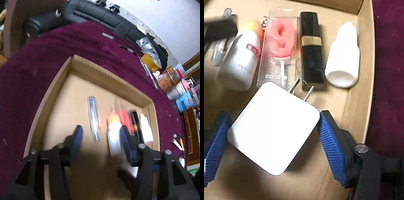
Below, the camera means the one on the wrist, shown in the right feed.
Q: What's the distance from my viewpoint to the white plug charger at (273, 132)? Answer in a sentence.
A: From the viewpoint of this photo, the white plug charger at (273, 132) is 4.0 inches away.
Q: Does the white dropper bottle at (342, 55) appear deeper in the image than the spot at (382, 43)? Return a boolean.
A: false
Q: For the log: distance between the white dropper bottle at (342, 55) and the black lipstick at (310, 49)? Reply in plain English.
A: Straight-line distance, the white dropper bottle at (342, 55) to the black lipstick at (310, 49): 1.1 inches.
